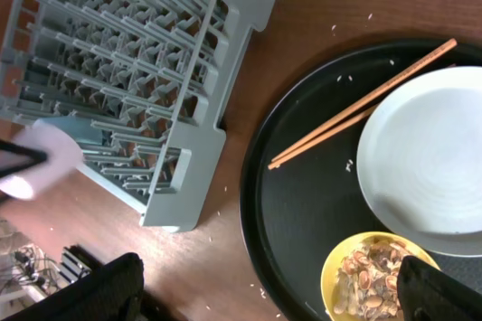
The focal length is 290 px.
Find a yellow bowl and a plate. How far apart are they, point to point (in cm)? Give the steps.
Yellow bowl: pixel (344, 248), depth ≈ 32.5 cm
Plate: pixel (461, 136), depth ≈ 30.0 cm
Difference in the image plane ≈ 16.7 cm
Depth difference = 32.5 - 30.0 = 2.5 cm
Distance = √(difference in the image plane² + depth difference²) = √(16.7² + 2.5²) = 16.9 cm
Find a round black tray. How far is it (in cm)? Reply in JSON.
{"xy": [304, 207], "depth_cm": 37.7}
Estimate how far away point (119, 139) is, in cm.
47.2
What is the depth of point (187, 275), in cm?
45.8
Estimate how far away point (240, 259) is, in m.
0.418
